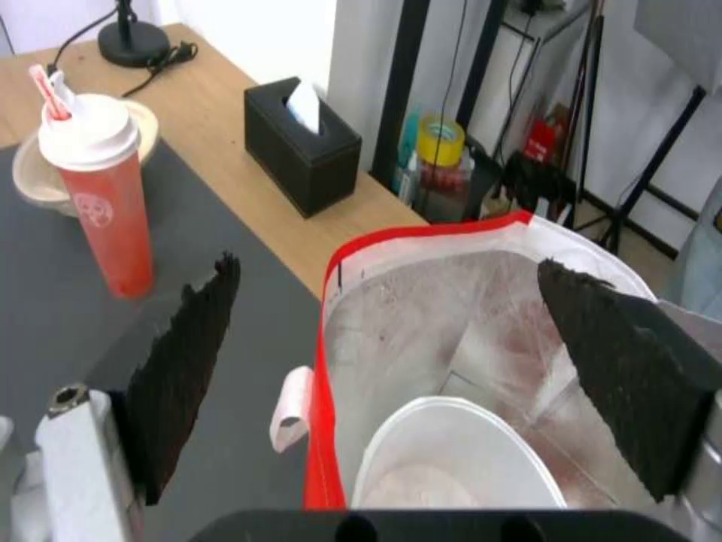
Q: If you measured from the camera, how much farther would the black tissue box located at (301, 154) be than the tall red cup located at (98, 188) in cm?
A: 22.3 cm
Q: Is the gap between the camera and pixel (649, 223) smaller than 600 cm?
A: yes
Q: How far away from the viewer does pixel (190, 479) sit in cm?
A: 40.2 cm
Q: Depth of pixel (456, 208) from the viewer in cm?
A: 101.2 cm
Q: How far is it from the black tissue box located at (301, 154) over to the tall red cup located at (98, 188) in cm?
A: 29.9 cm
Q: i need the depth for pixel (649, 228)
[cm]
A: 261.1 cm
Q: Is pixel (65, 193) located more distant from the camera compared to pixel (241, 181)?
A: no
